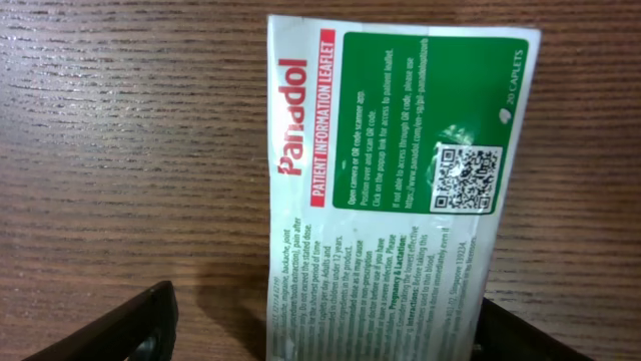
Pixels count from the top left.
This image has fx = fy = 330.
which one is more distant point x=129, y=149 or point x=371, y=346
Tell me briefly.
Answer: Point x=129, y=149.
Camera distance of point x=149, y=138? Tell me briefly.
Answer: Depth: 97 mm.
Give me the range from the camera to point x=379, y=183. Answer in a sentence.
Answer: It's about 64 mm away.
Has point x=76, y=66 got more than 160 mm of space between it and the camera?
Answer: No.
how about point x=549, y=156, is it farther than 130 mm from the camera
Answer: No.
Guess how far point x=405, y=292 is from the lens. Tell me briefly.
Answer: About 70 mm.
